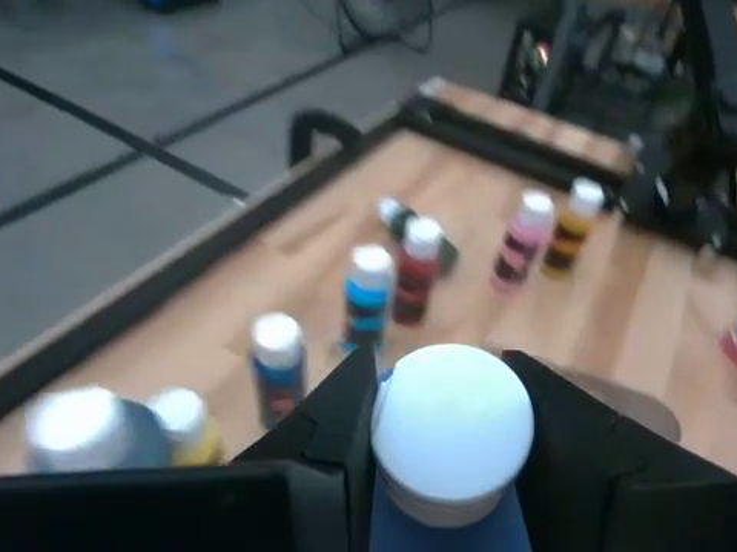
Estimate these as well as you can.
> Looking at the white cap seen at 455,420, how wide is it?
Approx. 0.025 m
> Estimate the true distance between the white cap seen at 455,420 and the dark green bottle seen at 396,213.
Approx. 0.434 m
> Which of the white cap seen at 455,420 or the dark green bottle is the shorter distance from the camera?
The white cap
